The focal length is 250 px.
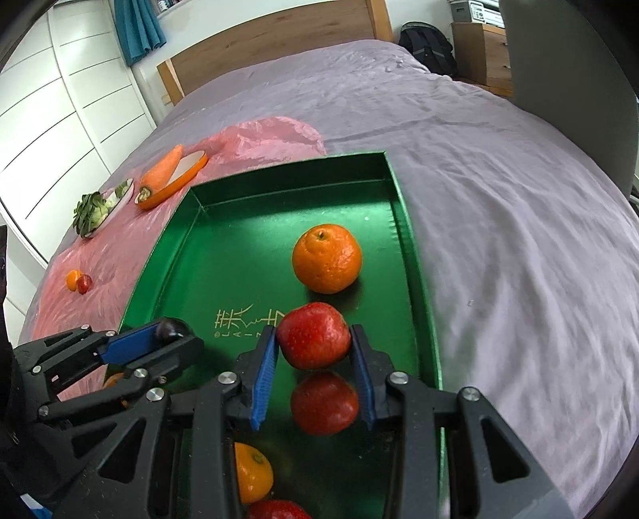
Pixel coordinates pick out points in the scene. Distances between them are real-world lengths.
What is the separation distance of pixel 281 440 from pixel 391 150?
0.979 ft

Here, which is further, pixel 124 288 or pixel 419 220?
pixel 124 288

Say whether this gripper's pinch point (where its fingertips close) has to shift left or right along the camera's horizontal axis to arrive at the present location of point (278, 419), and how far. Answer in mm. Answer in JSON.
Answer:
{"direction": "left", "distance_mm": 20}

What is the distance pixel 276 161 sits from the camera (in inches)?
11.48

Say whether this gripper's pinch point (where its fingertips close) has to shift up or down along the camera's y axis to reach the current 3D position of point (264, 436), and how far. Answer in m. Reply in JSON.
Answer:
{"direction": "down", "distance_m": 0.058}

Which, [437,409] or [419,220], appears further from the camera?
[419,220]

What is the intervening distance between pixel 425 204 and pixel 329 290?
118mm

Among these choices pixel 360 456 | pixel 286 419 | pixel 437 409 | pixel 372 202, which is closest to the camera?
pixel 437 409

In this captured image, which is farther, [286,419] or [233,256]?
[233,256]

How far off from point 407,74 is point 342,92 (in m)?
0.379

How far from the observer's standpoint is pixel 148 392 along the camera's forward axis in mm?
63

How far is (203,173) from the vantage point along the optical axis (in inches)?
12.66

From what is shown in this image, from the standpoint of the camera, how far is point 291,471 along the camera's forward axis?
9.8 cm

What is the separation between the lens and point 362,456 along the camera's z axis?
9.7cm

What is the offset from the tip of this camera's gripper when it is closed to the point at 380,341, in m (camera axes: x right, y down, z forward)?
(0.038, 0.006, 0.005)

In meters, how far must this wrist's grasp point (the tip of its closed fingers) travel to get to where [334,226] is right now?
0.066

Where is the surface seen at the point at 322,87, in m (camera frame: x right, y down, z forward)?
(0.030, -0.545, 0.596)

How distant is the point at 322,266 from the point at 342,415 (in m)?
0.080

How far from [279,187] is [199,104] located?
119.5cm

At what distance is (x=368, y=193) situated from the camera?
0.215 meters

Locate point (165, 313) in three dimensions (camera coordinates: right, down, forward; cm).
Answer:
(-12.6, 3.9, 18.2)

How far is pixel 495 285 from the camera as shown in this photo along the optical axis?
0.127 m

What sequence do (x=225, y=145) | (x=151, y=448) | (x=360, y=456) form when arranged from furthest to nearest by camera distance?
1. (x=225, y=145)
2. (x=360, y=456)
3. (x=151, y=448)

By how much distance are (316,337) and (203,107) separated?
1277 millimetres

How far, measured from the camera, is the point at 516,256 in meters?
0.129

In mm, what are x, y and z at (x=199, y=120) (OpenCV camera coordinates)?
(-416, -543, 717)

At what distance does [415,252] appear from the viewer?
132 millimetres
